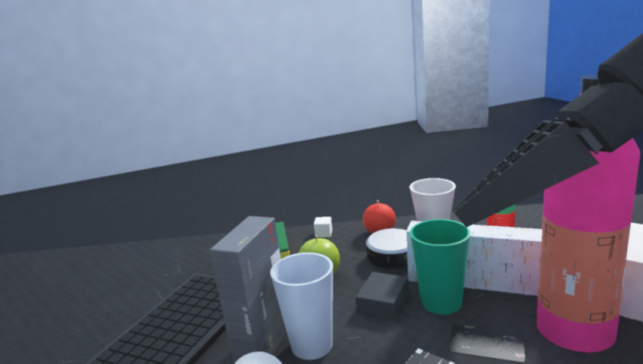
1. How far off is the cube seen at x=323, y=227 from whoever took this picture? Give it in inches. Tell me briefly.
Approximately 35 in.
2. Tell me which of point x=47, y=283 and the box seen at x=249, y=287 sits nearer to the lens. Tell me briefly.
It looks like the box seen at x=249, y=287 is nearer.
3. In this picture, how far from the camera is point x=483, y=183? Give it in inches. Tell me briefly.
The depth is 15 in.
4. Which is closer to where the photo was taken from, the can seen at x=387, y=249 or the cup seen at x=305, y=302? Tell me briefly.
the cup
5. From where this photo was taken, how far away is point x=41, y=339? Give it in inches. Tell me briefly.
27 in or so.
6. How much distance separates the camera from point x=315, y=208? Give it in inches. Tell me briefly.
That's 106 in.
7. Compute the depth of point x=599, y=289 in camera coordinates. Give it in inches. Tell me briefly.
21 in or so.
